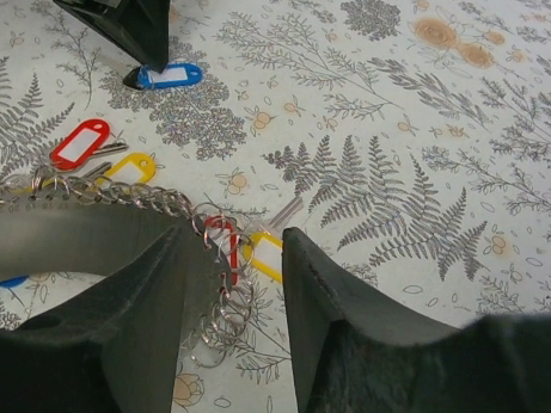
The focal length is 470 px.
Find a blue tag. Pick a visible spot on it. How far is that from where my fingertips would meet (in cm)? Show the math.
Where the fingertips would meet: at (233, 239), depth ≈ 14.9 cm
Blue tag: at (177, 74), depth ≈ 35.7 cm
Forward = object depth - fingertip depth = 35.7 - 14.9 = 20.8 cm
Right of the fingertips ≈ -4.4 cm
Down from the fingertips ≈ -10.0 cm
Total distance = √(forward² + right² + down²) = √(20.8² + (-4.4)² + (-10.0)²) = 23.5 cm
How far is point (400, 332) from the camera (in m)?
0.070
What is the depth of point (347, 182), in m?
0.324
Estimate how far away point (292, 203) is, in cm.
30.8
